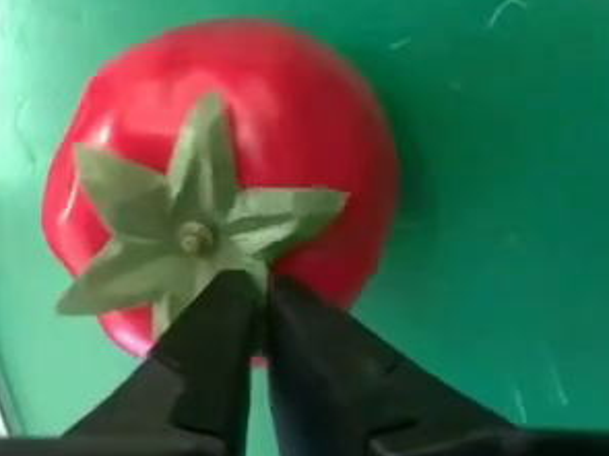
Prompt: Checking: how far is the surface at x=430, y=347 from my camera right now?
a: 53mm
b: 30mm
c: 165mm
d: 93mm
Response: c

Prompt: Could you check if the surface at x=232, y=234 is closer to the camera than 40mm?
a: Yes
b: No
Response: b

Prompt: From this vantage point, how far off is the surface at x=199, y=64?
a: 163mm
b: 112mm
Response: b

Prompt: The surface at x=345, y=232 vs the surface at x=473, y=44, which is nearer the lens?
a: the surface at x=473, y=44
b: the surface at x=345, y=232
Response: b

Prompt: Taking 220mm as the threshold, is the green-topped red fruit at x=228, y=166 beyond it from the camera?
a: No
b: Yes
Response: a

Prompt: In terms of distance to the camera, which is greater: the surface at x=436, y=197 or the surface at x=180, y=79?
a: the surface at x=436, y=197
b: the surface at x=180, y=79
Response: a

